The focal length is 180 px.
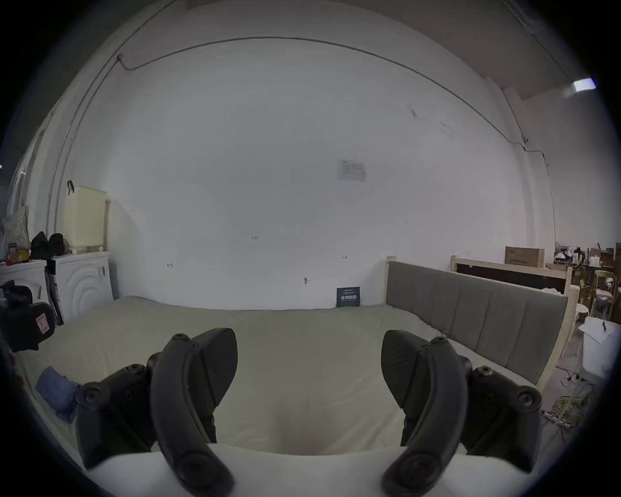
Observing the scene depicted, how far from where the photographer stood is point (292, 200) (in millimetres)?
1187

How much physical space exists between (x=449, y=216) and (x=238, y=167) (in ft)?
6.150

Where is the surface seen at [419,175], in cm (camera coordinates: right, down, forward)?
(95.2, -64.1, 135.3)

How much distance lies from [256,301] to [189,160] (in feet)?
3.714

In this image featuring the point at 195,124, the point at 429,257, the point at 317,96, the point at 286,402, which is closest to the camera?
the point at 286,402

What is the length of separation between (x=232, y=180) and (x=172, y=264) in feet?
2.393

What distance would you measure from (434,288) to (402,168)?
104.2cm

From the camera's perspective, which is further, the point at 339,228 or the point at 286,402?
the point at 339,228

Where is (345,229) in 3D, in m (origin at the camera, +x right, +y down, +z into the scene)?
(0.245, -0.132, 1.255)

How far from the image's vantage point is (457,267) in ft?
4.717

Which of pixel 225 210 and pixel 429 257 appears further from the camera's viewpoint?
pixel 429 257

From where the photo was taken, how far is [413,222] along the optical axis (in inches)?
53.10

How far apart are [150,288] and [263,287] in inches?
36.13

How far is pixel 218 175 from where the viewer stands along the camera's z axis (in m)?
1.095

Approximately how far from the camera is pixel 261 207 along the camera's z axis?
1154mm

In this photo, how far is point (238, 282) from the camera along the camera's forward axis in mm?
1142

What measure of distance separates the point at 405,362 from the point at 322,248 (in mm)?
1160

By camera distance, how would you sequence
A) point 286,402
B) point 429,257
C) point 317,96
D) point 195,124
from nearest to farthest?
point 286,402
point 195,124
point 317,96
point 429,257

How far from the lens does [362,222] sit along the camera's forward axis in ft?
4.180

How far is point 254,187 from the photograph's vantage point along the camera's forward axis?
1.141 m

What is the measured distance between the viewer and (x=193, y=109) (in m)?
1.024

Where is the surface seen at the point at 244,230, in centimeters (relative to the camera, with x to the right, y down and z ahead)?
(-43.2, -11.7, 114.0)
